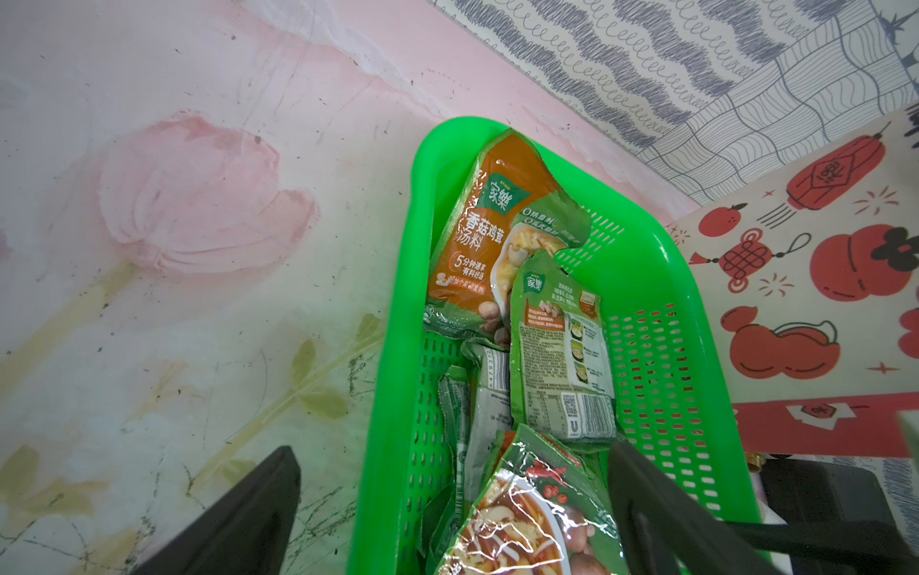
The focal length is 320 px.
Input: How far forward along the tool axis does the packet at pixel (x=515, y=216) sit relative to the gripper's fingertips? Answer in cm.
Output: 18.9 cm
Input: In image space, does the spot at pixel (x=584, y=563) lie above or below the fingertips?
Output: below
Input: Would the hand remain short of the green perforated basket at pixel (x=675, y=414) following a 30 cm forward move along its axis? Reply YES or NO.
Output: NO
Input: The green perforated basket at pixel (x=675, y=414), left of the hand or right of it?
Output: right
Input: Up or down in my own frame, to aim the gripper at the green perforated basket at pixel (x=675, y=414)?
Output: down
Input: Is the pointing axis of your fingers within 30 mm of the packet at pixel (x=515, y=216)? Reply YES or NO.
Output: NO
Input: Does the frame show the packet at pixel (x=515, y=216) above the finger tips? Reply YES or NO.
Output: YES
